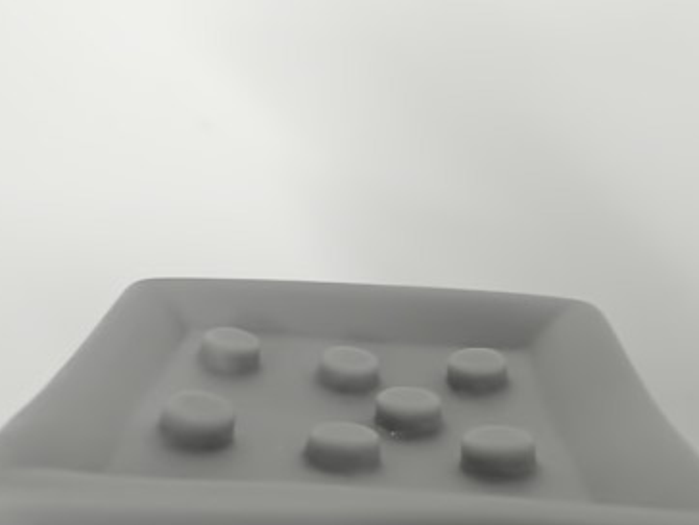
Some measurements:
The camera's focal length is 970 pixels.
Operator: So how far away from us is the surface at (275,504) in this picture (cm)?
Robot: 6.7 centimeters or so.
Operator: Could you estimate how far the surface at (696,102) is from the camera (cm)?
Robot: I'd say 22.0 centimeters.
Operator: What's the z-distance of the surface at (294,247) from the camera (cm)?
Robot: About 23.0 centimeters from the camera.
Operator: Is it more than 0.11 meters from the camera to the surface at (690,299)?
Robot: Yes
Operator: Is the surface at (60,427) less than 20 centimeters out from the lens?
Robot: Yes
